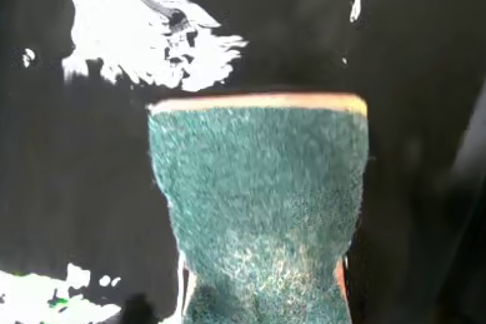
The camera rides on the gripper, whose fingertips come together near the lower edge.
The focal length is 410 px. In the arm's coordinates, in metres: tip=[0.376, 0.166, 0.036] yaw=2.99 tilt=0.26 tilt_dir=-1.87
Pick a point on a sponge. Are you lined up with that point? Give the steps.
Sponge: at (257, 200)
Going straight down, the gripper lands at: (285, 293)
Offset right in the picture: about -0.008 m
Offset up in the picture: about 0.025 m
Picture right, in the arm's axes = (cos(yaw), sin(yaw)) = (cos(2.99), sin(2.99)) = (-0.989, 0.151)
Picture up, in the arm's axes = (-sin(yaw), cos(yaw)) = (-0.151, -0.989)
Move = offset right * picture right + offset up * picture up = -0.008 * (-0.989, 0.151) + 0.025 * (-0.151, -0.989) = (0.004, -0.026) m
New position = tip + move = (0.376, 0.166) + (0.004, -0.026) = (0.380, 0.140) m
Length of the move = sqrt(0.004^2 + (-0.026)^2) = 0.026 m
Lined up (within 0.02 m)? 0.026 >= 0.02, so no
